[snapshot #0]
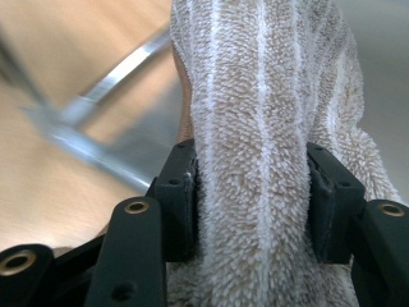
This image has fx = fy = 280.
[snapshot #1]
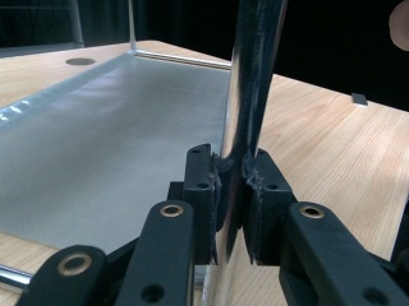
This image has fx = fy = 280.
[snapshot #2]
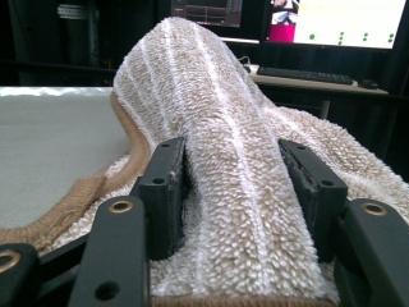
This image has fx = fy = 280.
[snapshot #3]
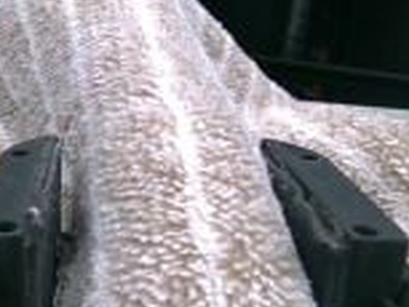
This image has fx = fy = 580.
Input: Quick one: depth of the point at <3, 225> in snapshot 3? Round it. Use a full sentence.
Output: Measured from the camera, the point at <3, 225> in snapshot 3 is 7 cm away.
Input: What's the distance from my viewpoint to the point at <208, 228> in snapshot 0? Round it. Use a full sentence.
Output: From the look of it, the point at <208, 228> in snapshot 0 is 8 cm from the camera.
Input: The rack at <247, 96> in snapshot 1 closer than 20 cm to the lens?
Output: yes
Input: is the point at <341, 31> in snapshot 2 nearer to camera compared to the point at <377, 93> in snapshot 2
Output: no
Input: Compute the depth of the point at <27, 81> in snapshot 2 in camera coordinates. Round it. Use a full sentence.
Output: The point at <27, 81> in snapshot 2 has a depth from the camera of 129 cm.
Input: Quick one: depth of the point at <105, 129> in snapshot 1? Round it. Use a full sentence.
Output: Along the camera's viewing axis, the point at <105, 129> in snapshot 1 is 30 cm out.
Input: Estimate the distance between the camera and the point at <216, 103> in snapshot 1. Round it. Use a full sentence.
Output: The point at <216, 103> in snapshot 1 lies at roughly 39 cm from the camera.
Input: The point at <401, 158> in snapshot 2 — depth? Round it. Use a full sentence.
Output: The range from the camera to the point at <401, 158> in snapshot 2 is 107 cm.
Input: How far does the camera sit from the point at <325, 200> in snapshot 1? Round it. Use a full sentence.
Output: Measured from the camera, the point at <325, 200> in snapshot 1 is 23 cm away.
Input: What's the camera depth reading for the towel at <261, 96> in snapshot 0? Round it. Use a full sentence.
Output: Relative to the camera, the towel at <261, 96> in snapshot 0 sits at a depth of 9 cm.
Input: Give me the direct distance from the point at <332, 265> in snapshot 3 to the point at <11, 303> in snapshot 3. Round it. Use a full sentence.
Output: The distance separating the point at <332, 265> in snapshot 3 and the point at <11, 303> in snapshot 3 is roughly 4 cm.
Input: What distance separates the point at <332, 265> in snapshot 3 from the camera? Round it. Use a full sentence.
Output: The camera's distance to the point at <332, 265> in snapshot 3 comes out to 8 cm.
